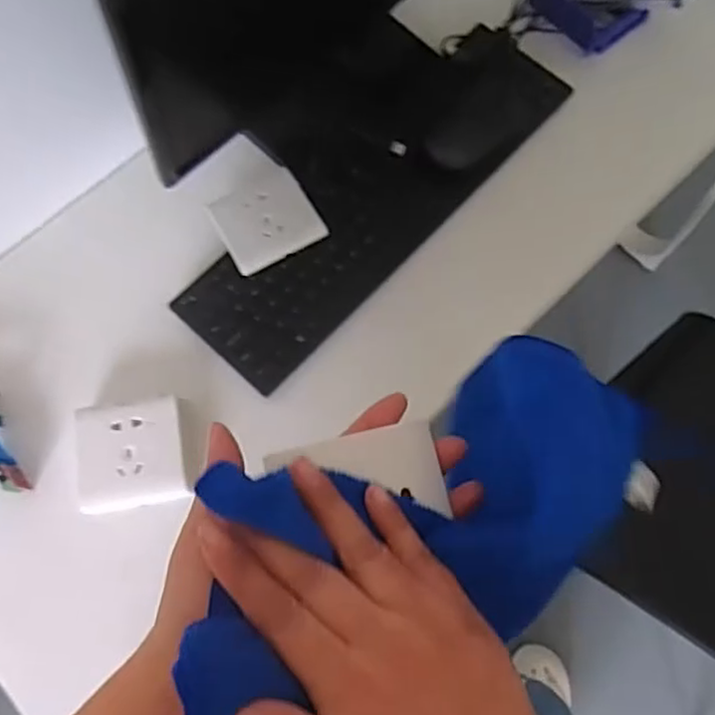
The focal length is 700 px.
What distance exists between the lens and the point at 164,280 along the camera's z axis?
0.642 metres

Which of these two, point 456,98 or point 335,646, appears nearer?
point 335,646

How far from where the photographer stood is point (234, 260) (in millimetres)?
641

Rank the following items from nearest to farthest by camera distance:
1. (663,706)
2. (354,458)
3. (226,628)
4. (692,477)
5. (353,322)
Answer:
(226,628)
(354,458)
(353,322)
(692,477)
(663,706)

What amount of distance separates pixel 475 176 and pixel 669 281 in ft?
3.052

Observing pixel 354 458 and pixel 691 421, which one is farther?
pixel 691 421

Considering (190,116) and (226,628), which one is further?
(190,116)

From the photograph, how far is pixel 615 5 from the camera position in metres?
0.712

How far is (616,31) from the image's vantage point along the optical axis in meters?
0.699

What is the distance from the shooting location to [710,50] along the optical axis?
708 mm

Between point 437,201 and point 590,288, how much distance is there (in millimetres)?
941

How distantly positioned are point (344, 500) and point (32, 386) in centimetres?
43.9

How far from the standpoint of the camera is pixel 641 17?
713 mm

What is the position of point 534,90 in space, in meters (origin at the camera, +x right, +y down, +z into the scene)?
(0.173, -0.262, 0.690)

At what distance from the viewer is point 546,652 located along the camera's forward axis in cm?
125.5

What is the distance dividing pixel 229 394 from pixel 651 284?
1.121m

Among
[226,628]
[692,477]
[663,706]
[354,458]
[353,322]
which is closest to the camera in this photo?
[226,628]

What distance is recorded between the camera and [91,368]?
0.635 meters

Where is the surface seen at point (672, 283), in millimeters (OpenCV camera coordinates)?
(643, -151, 1434)

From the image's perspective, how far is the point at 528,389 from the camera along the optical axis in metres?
0.351

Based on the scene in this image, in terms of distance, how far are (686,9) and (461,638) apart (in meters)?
0.664

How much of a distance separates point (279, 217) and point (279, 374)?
0.147m

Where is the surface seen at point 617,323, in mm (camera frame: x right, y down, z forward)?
(556, -73, 1501)
